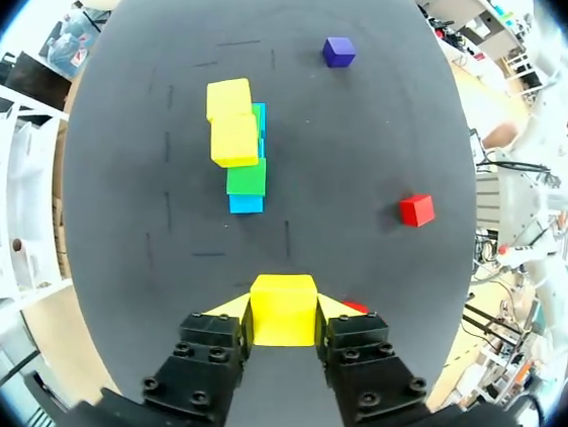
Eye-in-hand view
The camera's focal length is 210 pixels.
**Depth of the yellow cube located at <283, 312> from the viewer? If something is missing from the image, reply 'None'.**
The depth of the yellow cube located at <283, 312> is 97 mm.

